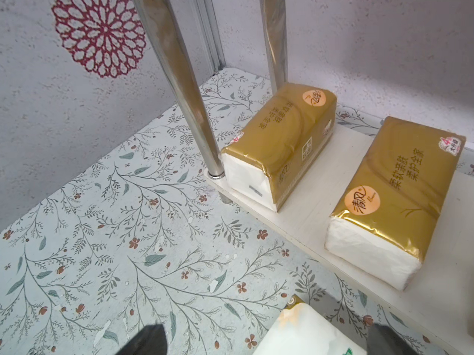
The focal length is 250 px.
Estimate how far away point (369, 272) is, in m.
0.268
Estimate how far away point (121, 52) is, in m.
0.560
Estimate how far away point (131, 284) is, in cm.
37.2
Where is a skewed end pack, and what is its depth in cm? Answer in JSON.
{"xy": [267, 158], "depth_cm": 28.3}
